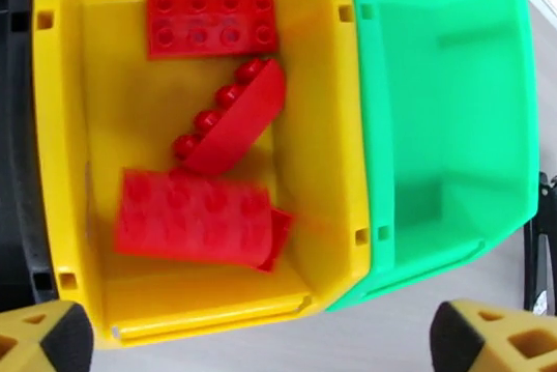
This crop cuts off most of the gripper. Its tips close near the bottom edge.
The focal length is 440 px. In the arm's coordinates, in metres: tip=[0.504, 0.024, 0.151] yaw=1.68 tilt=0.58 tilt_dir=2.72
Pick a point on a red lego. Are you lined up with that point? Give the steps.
Red lego: pixel (192, 23)
Going straight down, the gripper lands at: (177, 249)
Offset right in the picture ~ 0.010 m
Offset up in the picture ~ 0.102 m
Picture right, in the arm's axes = (cos(yaw), sin(yaw)) = (cos(1.68), sin(1.68)) = (-0.109, 0.994)
Picture up, in the arm's axes = (-sin(yaw), cos(yaw)) = (-0.994, -0.109)
Move = offset right * picture right + offset up * picture up = 0.010 * (-0.109, 0.994) + 0.102 * (-0.994, -0.109) = (-0.102, -0.001) m
Goal = tip + move = (0.504, 0.024) + (-0.102, -0.001) = (0.402, 0.023) m
Distance to move = sqrt((-0.102)**2 + (-0.001)**2) = 0.102 m
Lined up (within 0.02 m)? 0.102 >= 0.02, so no
